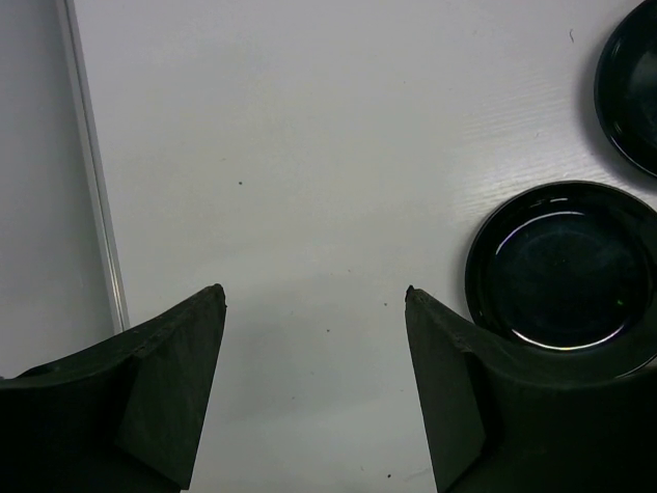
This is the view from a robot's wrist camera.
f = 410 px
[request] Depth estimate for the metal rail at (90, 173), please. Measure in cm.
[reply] 42.8 centimetres
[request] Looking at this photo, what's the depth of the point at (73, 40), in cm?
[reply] 41.7 centimetres
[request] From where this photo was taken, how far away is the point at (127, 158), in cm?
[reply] 39.0 centimetres
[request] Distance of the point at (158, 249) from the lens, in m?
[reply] 0.382 metres
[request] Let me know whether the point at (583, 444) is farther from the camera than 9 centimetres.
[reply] No
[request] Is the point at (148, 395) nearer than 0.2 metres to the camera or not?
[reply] Yes
